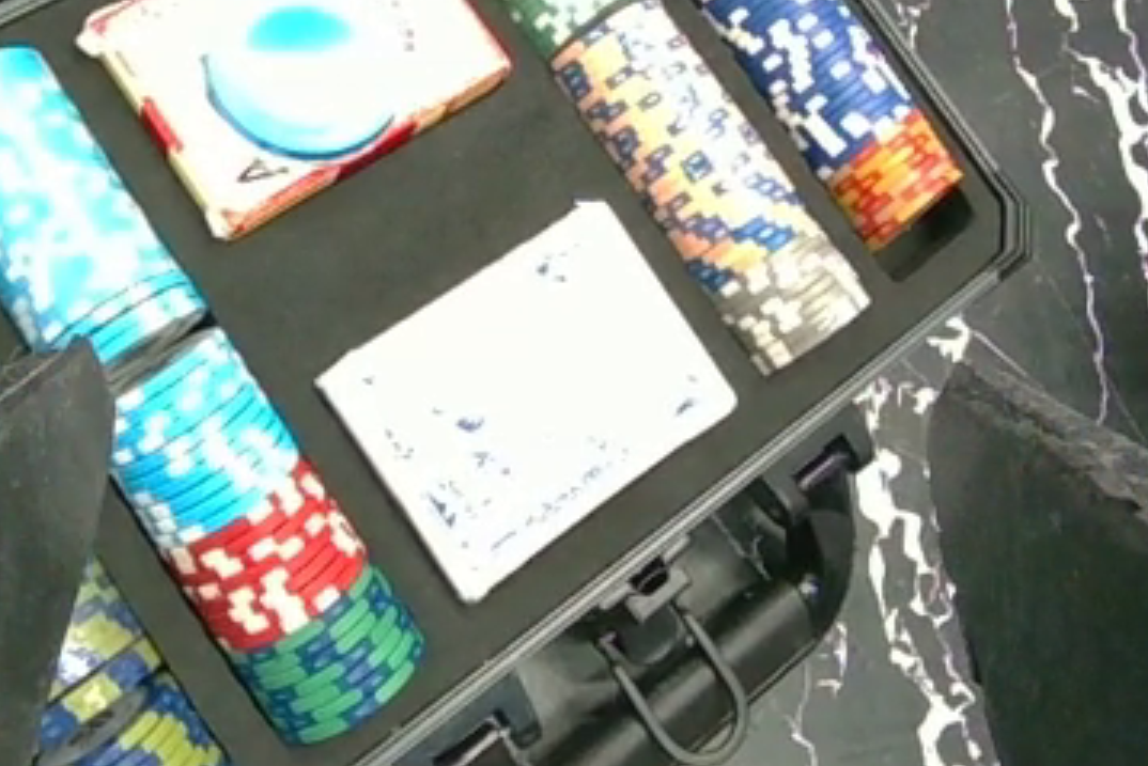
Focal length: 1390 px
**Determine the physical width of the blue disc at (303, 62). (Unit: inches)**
2 inches

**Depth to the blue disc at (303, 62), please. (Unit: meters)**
0.35 meters

